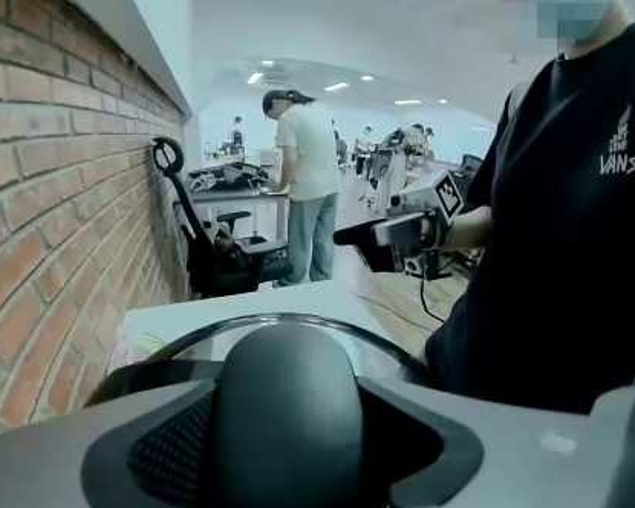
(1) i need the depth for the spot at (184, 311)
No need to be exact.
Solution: about 0.49 m
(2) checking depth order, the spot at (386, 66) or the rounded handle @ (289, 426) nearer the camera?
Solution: the rounded handle @ (289, 426)
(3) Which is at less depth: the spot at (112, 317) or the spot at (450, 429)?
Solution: the spot at (450, 429)
